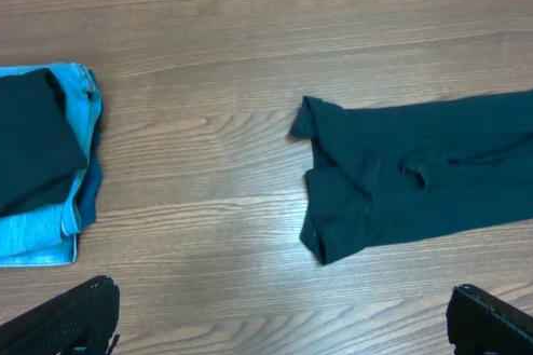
Prompt: Is the dark garment at (x=12, y=156) right of the gripper or left of it?
Response: Left.

Prompt: how far in front of the tool tip is the cloth at (x=24, y=240), along the approach
Response: Something like 25.7cm.

Prompt: To grab the cloth at (x=24, y=240), do I steer left or right?
Response: Confirmed: left.

